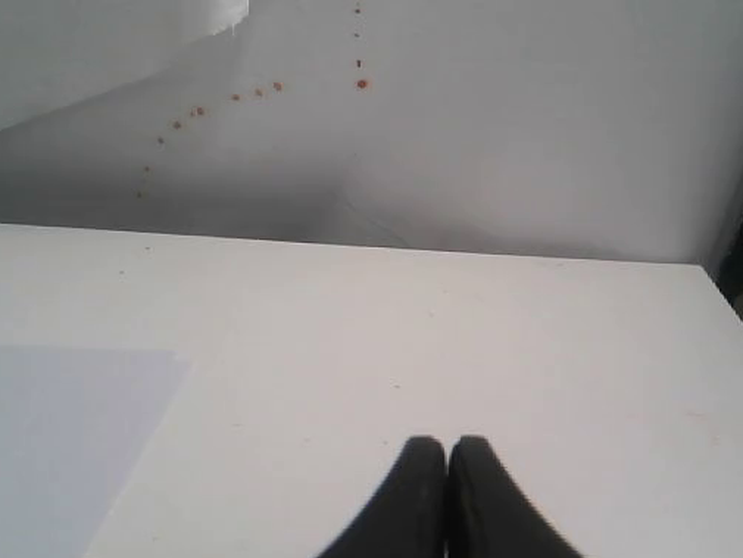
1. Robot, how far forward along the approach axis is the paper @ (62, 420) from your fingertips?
About 31.0 cm along the axis.
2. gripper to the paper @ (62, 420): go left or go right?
The answer is left.
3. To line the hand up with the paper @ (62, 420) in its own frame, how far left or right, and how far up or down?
Move the gripper 23.2 cm left and 14.3 cm down.
